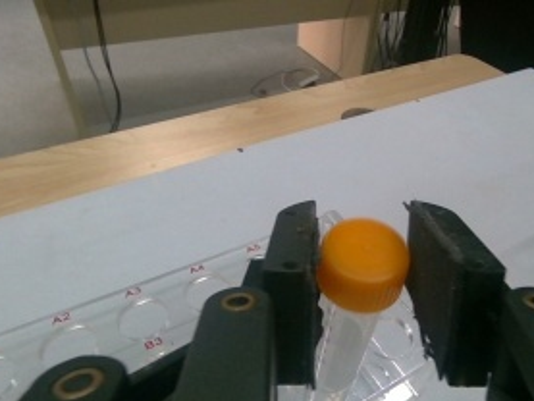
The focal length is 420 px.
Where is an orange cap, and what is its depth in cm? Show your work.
Location: (363, 251)
Opposite edges: (321, 255), (405, 276)
Span in pixels = sqrt((405 - 321)^2 + (276 - 255)^2) = 87 px
Physical span: about 1.9 cm
Distance from the camera = focal length * physical span / span in pixels = 420 * 1.9 / 87 = 9.2 cm
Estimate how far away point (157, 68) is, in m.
1.911
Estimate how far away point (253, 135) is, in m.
0.394
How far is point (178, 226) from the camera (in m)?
0.275
